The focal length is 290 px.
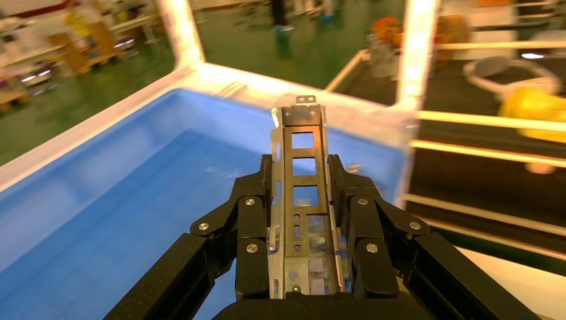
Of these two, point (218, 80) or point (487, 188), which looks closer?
point (218, 80)

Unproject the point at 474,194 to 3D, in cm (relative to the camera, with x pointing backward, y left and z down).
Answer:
(-128.9, -85.5, 13.8)

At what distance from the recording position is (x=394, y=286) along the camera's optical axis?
79mm

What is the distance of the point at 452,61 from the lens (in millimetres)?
1335

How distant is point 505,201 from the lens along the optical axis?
1.238m

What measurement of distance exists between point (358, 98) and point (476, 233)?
747 mm

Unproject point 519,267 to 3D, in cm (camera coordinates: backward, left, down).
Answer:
(-61.1, -50.1, 22.0)

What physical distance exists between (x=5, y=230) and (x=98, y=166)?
124 mm

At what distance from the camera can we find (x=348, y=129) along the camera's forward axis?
51.9 cm

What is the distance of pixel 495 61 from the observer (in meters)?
1.185

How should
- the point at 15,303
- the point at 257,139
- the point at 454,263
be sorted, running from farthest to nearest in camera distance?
the point at 257,139 → the point at 15,303 → the point at 454,263

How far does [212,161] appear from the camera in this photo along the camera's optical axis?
471mm

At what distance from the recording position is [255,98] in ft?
2.006

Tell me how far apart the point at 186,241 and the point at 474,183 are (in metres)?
1.543

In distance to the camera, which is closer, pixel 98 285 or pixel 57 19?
pixel 98 285

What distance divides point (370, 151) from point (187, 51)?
531 millimetres

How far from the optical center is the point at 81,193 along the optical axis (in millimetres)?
406

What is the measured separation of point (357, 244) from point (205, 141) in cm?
44.9

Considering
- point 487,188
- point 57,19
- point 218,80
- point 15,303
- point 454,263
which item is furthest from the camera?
point 57,19

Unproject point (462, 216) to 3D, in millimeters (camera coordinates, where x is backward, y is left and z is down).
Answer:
(-1214, -752, 223)

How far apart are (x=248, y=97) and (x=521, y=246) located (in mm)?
1159

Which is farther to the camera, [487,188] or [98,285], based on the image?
[487,188]

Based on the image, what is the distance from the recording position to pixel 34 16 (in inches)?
125.88
